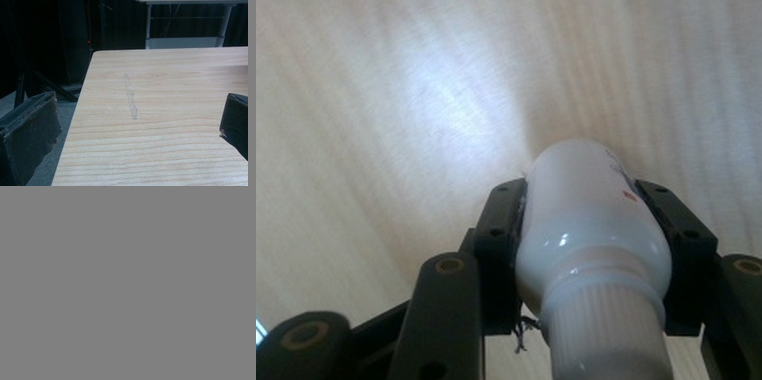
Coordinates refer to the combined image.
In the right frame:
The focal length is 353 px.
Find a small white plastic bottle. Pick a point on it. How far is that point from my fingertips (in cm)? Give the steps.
Where the fingertips would meet: at (571, 214), depth ~ 11.2 cm
Small white plastic bottle: at (590, 235), depth ~ 6.9 cm
Ahead = object depth - fingertip depth = 6.9 - 11.2 = -4.3 cm
Right of the fingertips ~ 0.0 cm
Down from the fingertips ~ 0.2 cm
Straight-line distance = sqrt(ahead**2 + right**2 + down**2) = sqrt((-4.3)**2 + 0.0**2 + 0.2**2) = 4.3 cm
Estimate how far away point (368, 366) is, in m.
0.062
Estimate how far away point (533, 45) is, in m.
0.113
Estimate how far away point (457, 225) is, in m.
0.139
